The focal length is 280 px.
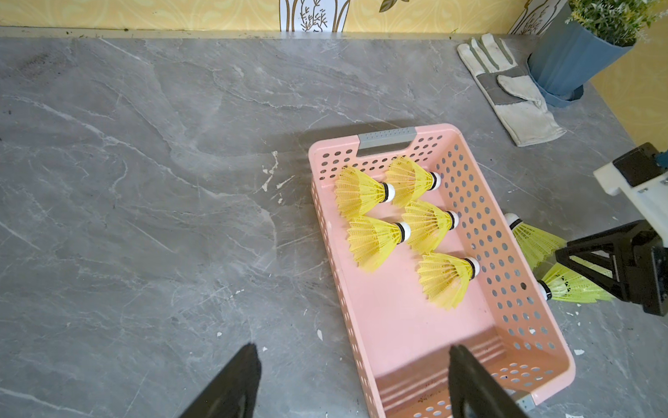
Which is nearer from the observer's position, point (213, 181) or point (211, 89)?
point (213, 181)

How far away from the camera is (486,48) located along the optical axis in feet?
1.869

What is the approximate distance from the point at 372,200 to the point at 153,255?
0.259 meters

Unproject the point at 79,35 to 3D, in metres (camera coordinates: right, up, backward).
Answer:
(-0.362, 0.232, -0.413)

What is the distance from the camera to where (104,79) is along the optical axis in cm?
39.4

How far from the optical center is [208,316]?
0.309 meters

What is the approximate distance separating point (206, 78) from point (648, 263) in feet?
1.838

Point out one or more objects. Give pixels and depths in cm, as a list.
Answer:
- pink storage box (414, 333): 33.6 cm

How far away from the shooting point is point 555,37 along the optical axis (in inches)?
19.28

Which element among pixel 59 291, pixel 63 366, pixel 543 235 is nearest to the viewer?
pixel 63 366

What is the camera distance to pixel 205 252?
1.090 ft

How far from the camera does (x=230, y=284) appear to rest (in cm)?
32.3

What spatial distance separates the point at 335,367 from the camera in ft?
1.014

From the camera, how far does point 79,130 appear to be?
361 millimetres

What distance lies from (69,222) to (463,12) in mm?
740

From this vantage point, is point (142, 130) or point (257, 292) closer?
point (257, 292)

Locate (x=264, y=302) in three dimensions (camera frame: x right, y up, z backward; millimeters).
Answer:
(-77, -98, -322)

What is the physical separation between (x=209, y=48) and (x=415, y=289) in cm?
45.8
